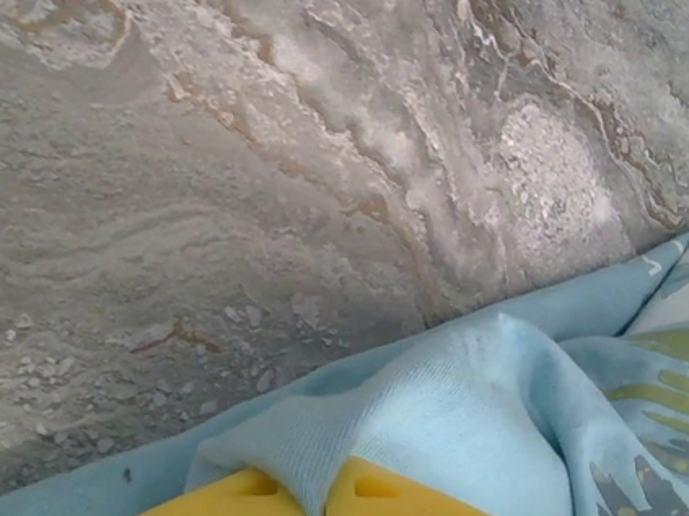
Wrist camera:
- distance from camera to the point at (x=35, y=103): 12 cm
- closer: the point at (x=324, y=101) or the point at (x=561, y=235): the point at (x=324, y=101)
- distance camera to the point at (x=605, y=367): 21 cm
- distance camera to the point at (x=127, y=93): 13 cm
